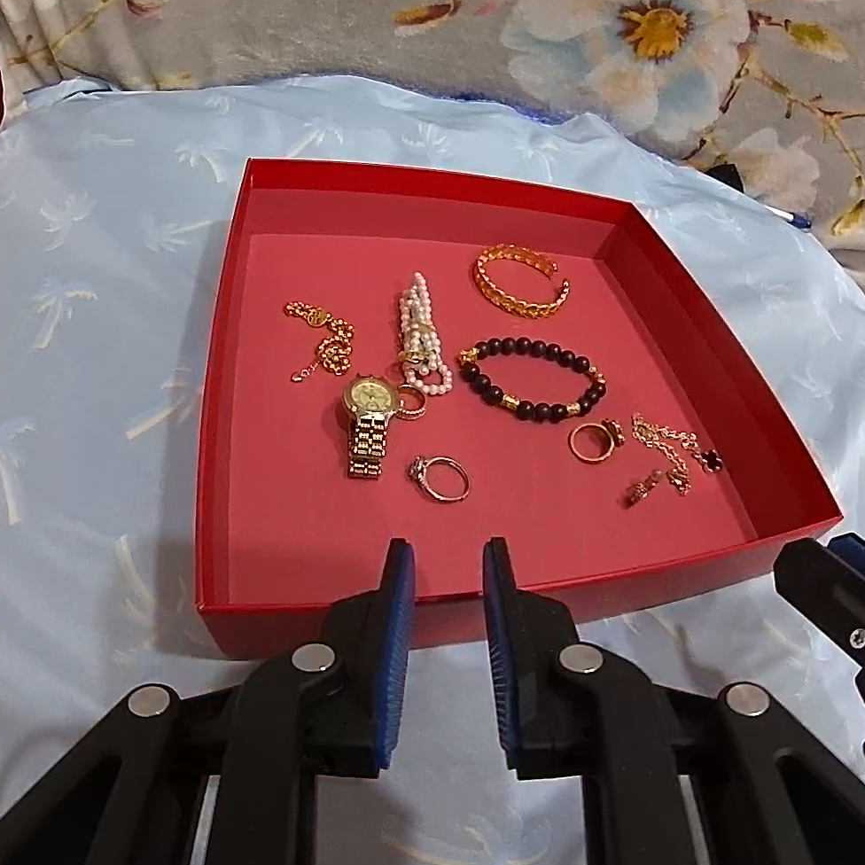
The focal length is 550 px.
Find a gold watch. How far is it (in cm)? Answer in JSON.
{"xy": [370, 401], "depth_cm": 20.5}
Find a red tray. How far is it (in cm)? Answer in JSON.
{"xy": [292, 538], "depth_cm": 18.1}
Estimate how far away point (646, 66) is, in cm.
40.0
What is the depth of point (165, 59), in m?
0.378
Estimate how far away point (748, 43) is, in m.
0.356
